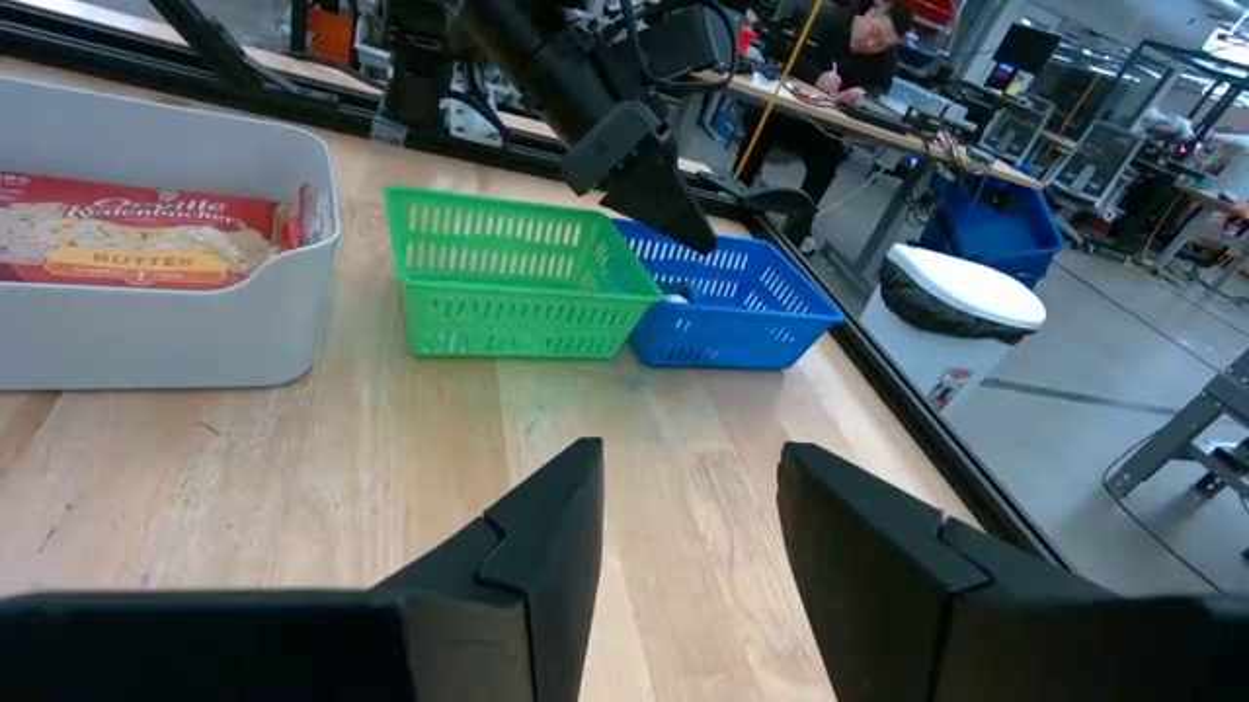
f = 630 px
Taking depth into account, the blue basket at (756, 314) and the green basket at (553, 272) are 0.148 m apart.
The object referred to as the green basket at (553, 272) is roughly 0.164 m long.
The blue basket at (756, 314) sits 0.412 m from the camera.
